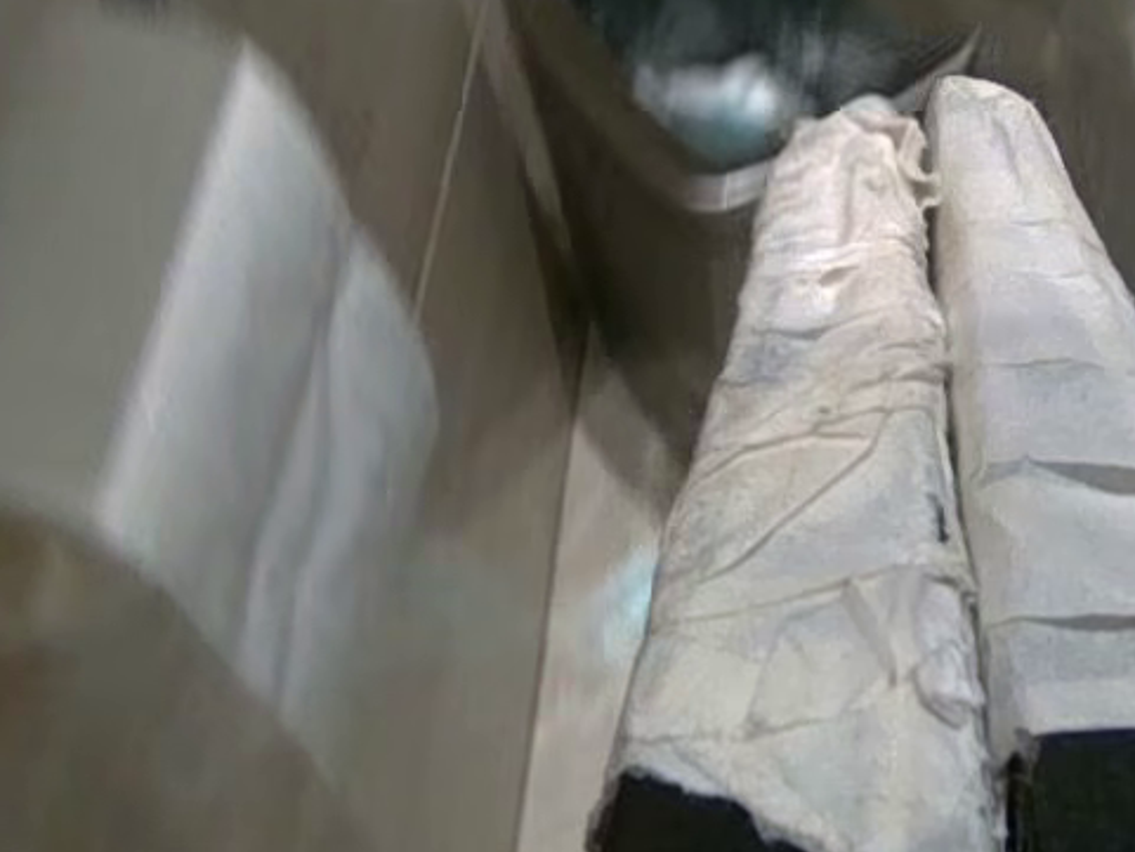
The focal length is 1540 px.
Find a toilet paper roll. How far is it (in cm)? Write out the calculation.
Location: (119, 362)
Edges: (43, 636), (246, 46)
Size in the image = √((246 - 43)² + (636 - 46)²) = 624 px
Actual size ≈ 11.4 cm
Distance from the camera = focal length × actual size / size in the image = 1540 × 11.4 / 624 = 28.1 cm
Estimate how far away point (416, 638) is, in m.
0.674
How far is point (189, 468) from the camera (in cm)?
27.2
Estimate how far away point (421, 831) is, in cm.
67.3
